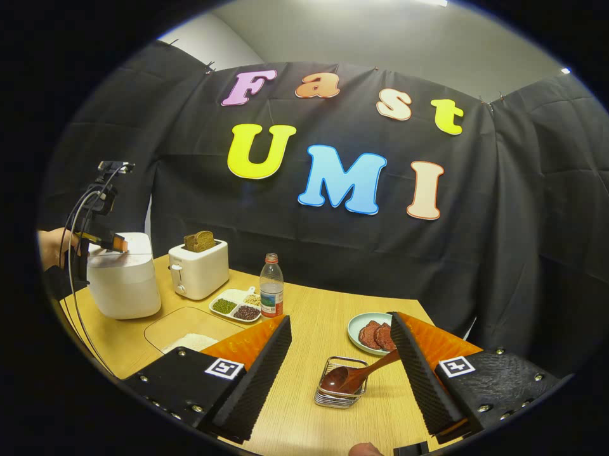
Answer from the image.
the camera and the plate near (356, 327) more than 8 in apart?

yes

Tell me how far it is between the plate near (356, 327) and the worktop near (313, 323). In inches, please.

4.8 in

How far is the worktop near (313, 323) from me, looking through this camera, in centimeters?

51.5 cm

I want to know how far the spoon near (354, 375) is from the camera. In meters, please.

0.231 m

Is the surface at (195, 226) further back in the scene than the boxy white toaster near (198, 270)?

yes

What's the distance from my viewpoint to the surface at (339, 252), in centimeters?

86.0 cm

